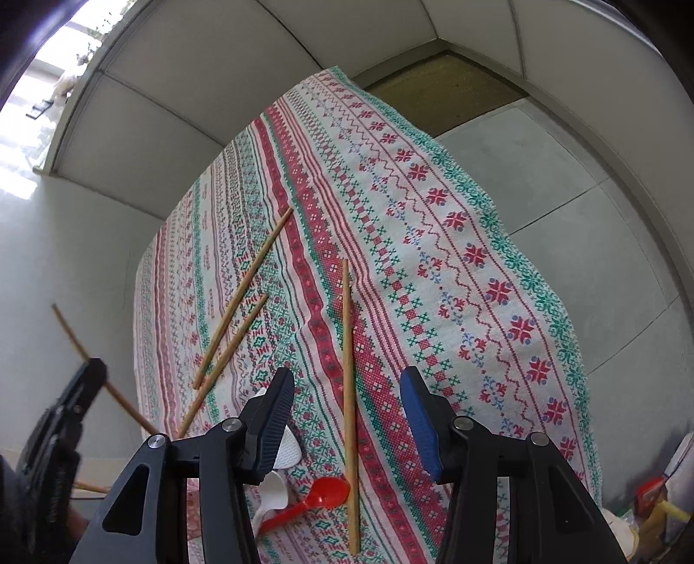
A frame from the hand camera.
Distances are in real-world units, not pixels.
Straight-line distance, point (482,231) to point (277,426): 16.8 cm.
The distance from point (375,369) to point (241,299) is 16.6 cm.
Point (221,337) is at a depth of 27.0 cm.
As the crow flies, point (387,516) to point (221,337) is 23.9 cm.
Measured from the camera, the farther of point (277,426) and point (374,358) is point (374,358).
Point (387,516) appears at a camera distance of 14.9 cm.
